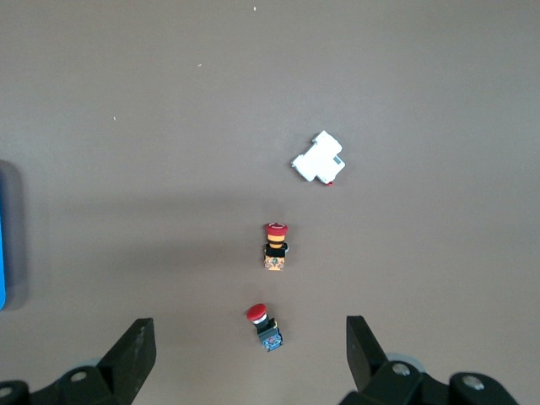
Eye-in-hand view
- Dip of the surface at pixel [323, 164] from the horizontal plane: 2°
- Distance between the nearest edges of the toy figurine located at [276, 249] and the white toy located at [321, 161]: 85 mm
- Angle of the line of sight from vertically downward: 8°
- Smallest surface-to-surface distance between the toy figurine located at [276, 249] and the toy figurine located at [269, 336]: 71 mm
